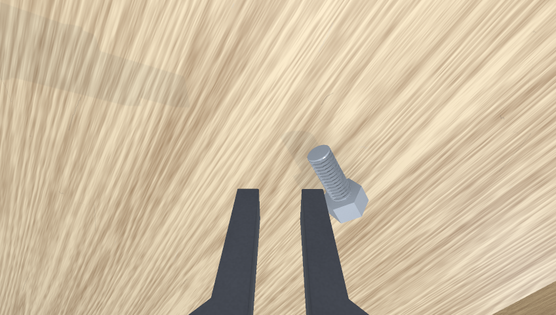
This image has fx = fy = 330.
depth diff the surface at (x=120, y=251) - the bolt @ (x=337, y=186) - 5.7 centimetres
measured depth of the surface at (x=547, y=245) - 19.4 centimetres
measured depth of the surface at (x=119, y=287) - 23.6 centimetres
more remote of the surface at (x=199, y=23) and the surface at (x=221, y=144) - the surface at (x=221, y=144)
